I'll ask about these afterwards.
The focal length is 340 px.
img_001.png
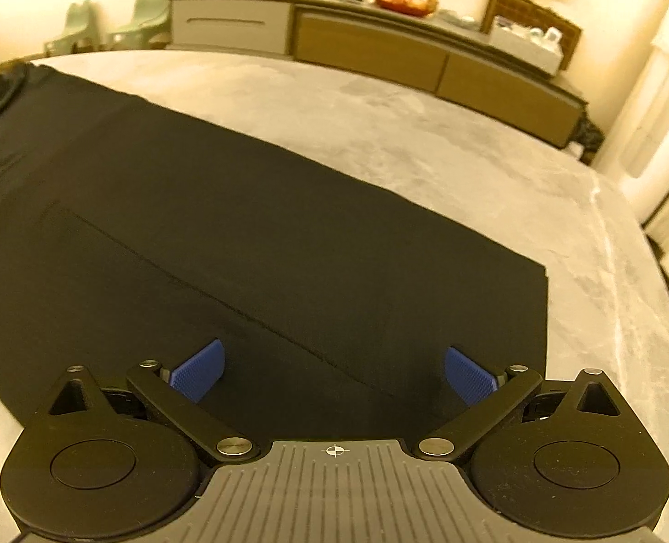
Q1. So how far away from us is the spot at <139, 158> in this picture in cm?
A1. 23.2 cm

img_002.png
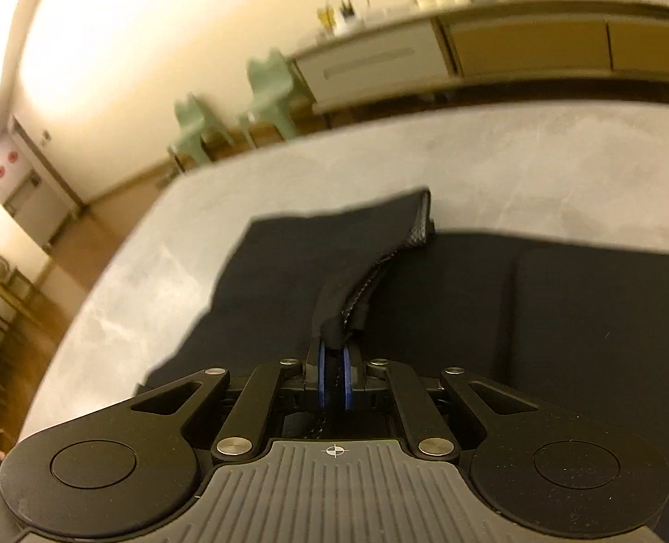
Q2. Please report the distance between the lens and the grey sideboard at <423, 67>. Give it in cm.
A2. 107.2 cm

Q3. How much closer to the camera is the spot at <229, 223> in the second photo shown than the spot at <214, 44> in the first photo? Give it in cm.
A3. 78.6 cm

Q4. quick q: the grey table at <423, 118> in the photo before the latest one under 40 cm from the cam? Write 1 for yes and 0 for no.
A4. 1

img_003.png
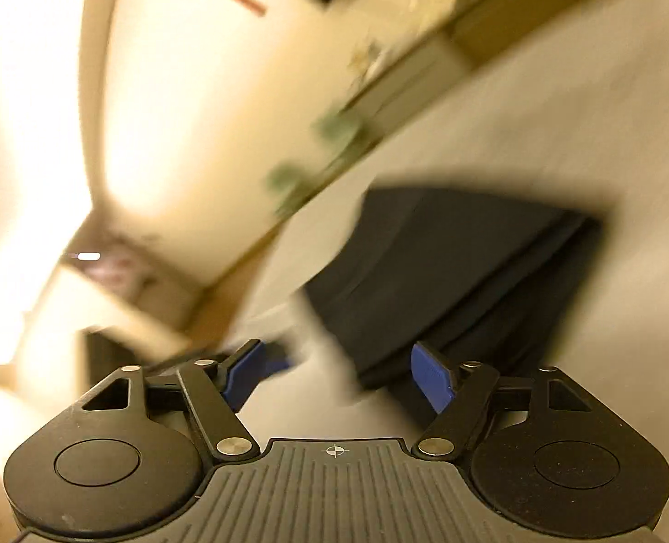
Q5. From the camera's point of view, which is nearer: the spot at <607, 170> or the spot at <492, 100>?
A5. the spot at <607, 170>

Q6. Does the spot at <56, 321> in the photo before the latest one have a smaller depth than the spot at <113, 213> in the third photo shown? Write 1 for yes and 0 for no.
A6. 1

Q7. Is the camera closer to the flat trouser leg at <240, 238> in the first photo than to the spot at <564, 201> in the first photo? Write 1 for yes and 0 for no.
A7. 1

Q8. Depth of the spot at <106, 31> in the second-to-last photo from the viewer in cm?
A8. 160.3 cm

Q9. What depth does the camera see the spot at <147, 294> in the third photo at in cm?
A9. 423.1 cm

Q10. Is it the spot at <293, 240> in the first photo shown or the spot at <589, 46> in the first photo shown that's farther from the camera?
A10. the spot at <589, 46> in the first photo shown

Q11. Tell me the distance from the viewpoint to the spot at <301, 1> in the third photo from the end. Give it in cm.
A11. 98.1 cm

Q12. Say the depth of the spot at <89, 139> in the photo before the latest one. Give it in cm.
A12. 266.4 cm

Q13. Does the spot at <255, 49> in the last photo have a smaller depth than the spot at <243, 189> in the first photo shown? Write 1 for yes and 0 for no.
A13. 0

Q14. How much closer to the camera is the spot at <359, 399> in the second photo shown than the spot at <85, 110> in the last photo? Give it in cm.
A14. 211.4 cm

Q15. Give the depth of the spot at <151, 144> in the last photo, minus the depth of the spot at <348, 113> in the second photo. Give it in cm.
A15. 115.5 cm

